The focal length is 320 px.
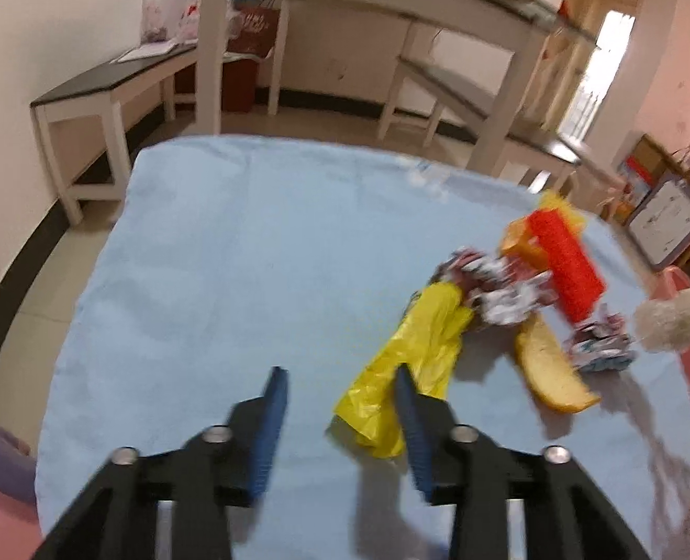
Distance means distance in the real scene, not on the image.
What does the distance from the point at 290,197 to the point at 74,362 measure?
17.6cm

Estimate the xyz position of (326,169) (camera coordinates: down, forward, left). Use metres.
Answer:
(-0.089, 0.249, 0.015)

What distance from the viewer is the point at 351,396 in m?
0.121

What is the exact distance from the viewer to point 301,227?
20.9 centimetres

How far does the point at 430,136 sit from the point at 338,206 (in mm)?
1567

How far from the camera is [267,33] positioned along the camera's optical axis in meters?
1.178

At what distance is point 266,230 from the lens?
19.9 cm

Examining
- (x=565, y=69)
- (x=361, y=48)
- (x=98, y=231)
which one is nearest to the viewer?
(x=98, y=231)

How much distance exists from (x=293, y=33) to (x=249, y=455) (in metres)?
1.823

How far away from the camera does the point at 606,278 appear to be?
0.265m

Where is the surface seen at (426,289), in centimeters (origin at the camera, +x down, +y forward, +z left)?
(0.5, 15.8, -4.1)

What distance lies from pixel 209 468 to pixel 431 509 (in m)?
0.103

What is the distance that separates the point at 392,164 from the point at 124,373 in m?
0.251

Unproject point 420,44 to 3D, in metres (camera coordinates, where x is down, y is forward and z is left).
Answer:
(-1.216, 1.295, -0.391)

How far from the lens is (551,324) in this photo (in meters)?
0.205

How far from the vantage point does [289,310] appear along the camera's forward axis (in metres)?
0.168

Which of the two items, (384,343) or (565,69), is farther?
(565,69)

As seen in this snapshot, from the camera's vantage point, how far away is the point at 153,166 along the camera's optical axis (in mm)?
211

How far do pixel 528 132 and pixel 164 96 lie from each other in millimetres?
1600

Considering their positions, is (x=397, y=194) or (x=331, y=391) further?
(x=397, y=194)

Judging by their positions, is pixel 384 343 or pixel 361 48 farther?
pixel 361 48

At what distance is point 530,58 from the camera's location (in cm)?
44.9

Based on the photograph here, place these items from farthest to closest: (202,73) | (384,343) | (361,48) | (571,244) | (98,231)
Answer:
(361,48), (98,231), (202,73), (571,244), (384,343)
